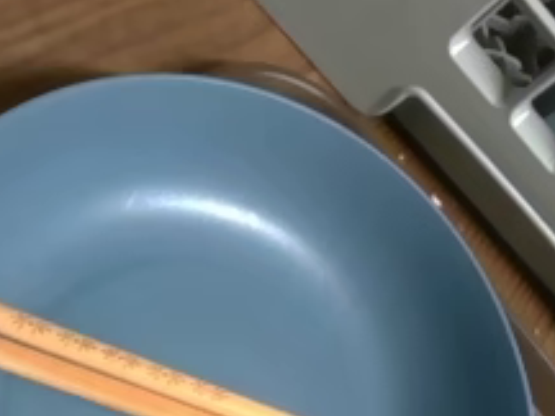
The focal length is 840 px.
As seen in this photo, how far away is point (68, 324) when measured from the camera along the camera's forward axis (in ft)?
0.892

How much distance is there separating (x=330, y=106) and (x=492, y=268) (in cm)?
10.7

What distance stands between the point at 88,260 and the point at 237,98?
6.8cm

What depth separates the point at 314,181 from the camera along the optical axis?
0.305 m

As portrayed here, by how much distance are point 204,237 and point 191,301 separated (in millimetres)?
23

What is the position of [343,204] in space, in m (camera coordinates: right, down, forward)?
(0.024, -0.001, 0.308)

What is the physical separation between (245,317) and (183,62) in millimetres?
109

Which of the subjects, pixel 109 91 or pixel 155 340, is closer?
pixel 109 91

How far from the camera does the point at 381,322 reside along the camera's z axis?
1.032 ft

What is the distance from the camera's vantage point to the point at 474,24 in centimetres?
33.6

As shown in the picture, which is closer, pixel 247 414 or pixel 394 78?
pixel 247 414

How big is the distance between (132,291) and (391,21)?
155 mm

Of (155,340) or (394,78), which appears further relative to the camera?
(394,78)

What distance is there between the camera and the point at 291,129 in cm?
29.6

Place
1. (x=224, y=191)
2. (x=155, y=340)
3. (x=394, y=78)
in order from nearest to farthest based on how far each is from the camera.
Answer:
(x=155, y=340) → (x=224, y=191) → (x=394, y=78)

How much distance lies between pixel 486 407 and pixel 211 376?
0.096m

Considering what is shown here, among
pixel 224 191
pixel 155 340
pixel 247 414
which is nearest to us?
pixel 247 414

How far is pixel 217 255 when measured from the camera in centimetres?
30.5

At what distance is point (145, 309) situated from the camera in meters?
0.286

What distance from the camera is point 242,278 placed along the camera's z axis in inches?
12.06

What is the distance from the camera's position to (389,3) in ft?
1.145

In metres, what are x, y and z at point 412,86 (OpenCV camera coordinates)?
(0.059, -0.053, 0.363)

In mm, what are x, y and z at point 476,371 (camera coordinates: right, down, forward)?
(72, 60, 298)
